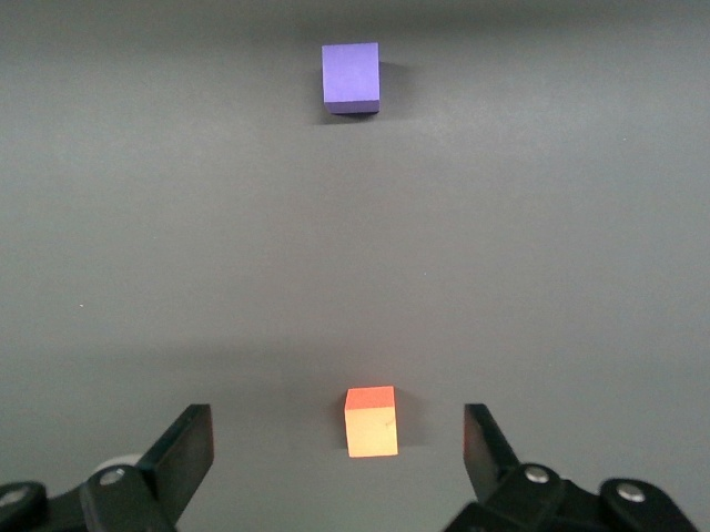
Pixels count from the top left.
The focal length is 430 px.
To grasp the purple block, what opening width is needed? (in m) Number only.
0.060
